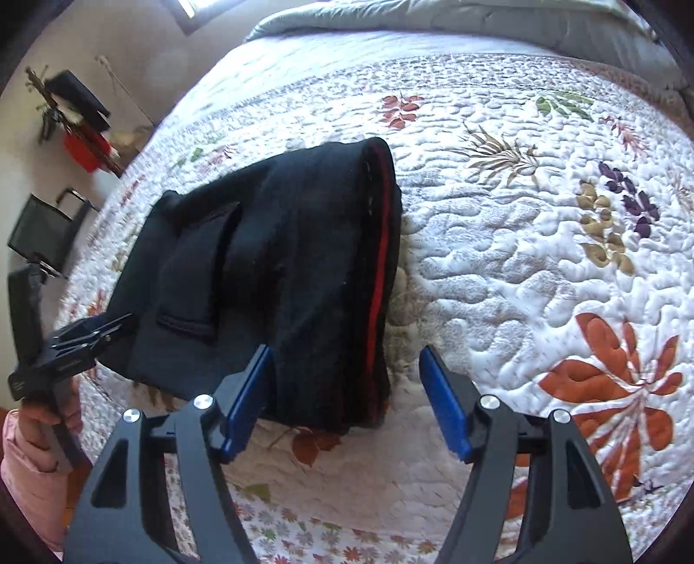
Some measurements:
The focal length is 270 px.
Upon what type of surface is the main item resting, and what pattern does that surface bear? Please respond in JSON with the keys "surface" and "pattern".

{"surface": "quilted bedspread", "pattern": "floral and leaf print"}

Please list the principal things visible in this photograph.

The photograph shows a folded black garment with a red stripe, a bed with a patterned quilt, a dark chair, a rack holding items, black gripper devices, and part of a person's hand and pink sleeve.

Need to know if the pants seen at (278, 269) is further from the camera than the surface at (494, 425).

yes

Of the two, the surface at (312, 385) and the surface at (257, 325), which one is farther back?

the surface at (257, 325)

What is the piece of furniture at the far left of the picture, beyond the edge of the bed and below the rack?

It is a dark chair with armrests.

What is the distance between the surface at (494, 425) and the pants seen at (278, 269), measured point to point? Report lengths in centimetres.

12 centimeters

